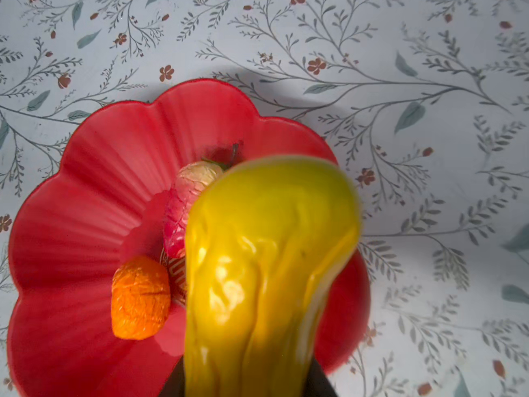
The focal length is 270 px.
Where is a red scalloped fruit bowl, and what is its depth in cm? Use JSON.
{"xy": [90, 378], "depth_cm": 19.8}
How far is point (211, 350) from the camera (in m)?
0.061
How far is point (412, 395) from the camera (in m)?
0.189
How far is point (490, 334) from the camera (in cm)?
18.9
